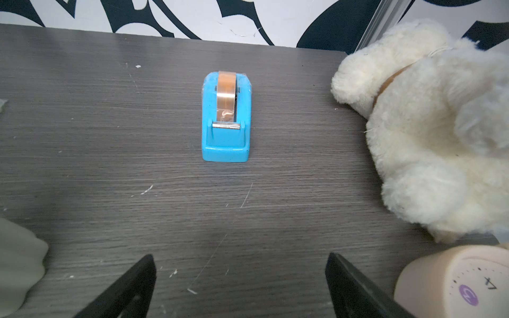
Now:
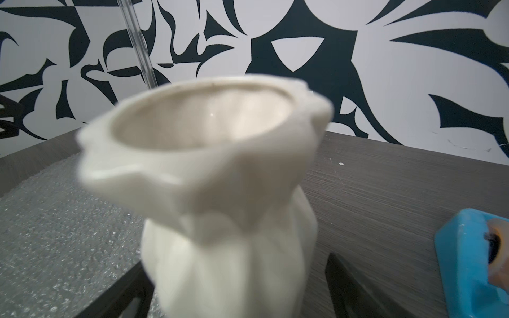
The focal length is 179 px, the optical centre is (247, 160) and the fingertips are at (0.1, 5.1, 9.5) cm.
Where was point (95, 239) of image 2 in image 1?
out of view
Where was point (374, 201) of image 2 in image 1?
[165, 93]
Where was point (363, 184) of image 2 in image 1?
[158, 80]
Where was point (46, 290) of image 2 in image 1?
out of view
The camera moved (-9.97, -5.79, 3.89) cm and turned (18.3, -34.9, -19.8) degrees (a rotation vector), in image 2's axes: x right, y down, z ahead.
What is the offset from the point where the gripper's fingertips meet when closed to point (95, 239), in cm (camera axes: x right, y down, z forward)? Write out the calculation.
Match in image 1: out of view, so can't triangulate
Estimated depth ≈ 22.9 cm
Right of the camera ≈ -19.5 cm
Down from the camera ≈ 9.6 cm
From the fingertips = (right, down, depth) − fingertips = (-19.5, 9.6, 22.9) − (0.1, 5.1, 9.5) = (-19.6, 4.5, 13.4) cm
Between the fingers? no
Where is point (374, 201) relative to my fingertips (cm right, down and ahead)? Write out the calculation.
Match in image 1: (165, 93)
Lens distortion: small
Corrected for the turn = (165, 93) rotated by (-18.3, 34.9, 19.8) degrees = (295, 153)
Parallax in x = 295 − 374 = -79 px
Pixels from centre = 295 − 247 = 48 px
Depth = (focal length × move right − pixels from centre × move ahead) / parallax = (179 × (-9.97) − 48 × 3.89) / (-79) = (-1784.63 − 186.72) / (-79) = -1971.35 / (-79) = 25.0 cm
Right of the camera ≈ 18.0 cm
Down from the camera ≈ 5.4 cm
From the fingertips = (right, down, depth) − fingertips = (18.0, 5.4, 25.0) − (0.1, 5.1, 9.5) = (17.9, 0.3, 15.5) cm
Between the fingers? no
